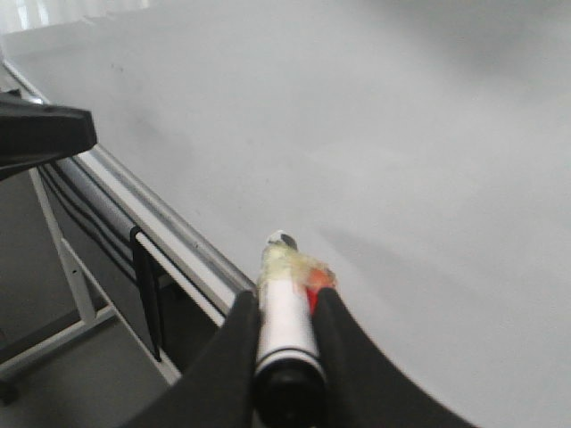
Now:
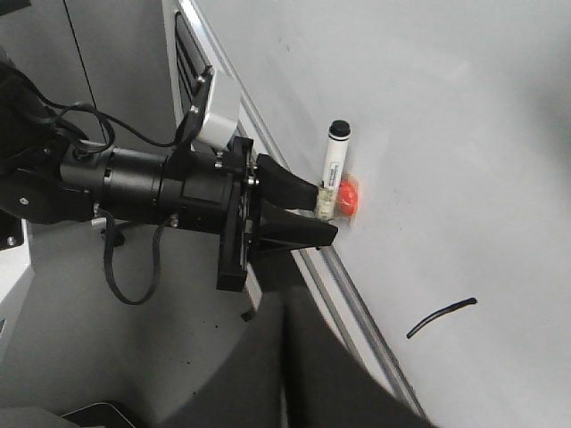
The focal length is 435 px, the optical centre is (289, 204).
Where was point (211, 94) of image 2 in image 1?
moved
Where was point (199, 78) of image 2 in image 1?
moved
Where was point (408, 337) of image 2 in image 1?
hidden
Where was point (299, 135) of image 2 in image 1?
[157, 155]
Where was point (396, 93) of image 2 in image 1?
[216, 45]
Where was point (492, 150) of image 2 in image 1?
[301, 40]
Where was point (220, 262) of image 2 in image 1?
moved
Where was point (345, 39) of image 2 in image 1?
[162, 26]
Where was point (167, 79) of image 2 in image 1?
[30, 190]
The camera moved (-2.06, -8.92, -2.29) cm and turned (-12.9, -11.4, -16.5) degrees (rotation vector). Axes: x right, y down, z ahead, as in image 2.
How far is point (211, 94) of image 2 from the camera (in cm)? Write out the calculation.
Same point in image 1: it moved, so can't triangulate
Depth by eye: about 27.8 cm
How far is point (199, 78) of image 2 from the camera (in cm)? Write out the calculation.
Same point in image 1: it moved, so can't triangulate
Depth by eye: about 29.5 cm
